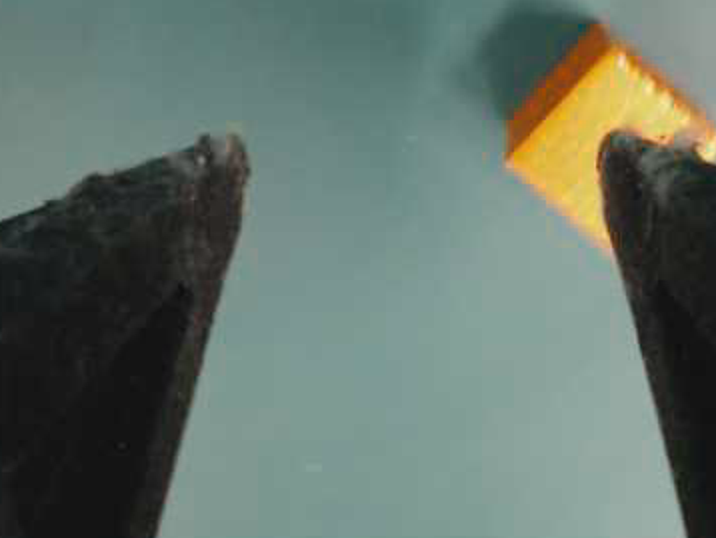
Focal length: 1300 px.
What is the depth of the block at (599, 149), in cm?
22.3
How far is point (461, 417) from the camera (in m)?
0.26
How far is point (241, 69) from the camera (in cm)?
23.6
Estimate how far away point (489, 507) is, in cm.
26.3
